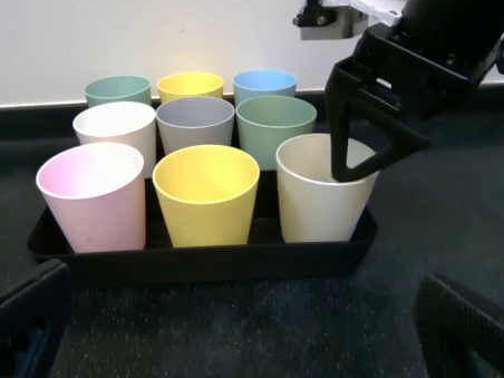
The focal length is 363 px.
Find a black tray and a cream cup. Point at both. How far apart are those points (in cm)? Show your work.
Black tray: pixel (208, 269), depth ~ 27.7 cm
Cream cup: pixel (317, 204), depth ~ 25.2 cm
Difference in the image plane ~ 9.2 cm
Depth difference = 27.7 - 25.2 = 2.5 cm
Straight-line distance = sqrt(difference in the image plane**2 + depth difference**2) = sqrt(9.2**2 + 2.5**2) = 9.5 cm
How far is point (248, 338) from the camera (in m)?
0.243
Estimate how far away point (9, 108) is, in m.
0.452
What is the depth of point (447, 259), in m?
0.299
